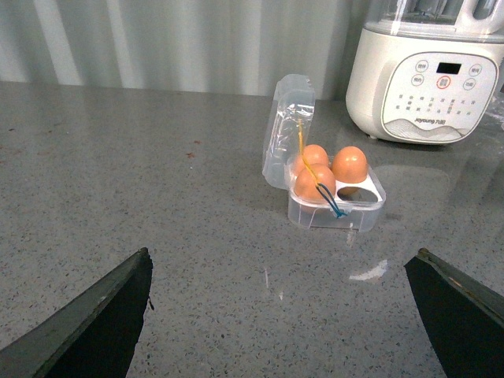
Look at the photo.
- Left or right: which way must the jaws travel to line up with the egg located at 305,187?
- Right.
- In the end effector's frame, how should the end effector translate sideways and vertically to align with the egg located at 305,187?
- Right: 45 mm, down: 82 mm.
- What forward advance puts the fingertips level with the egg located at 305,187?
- 198 mm.
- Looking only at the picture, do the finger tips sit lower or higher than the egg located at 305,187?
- Lower.
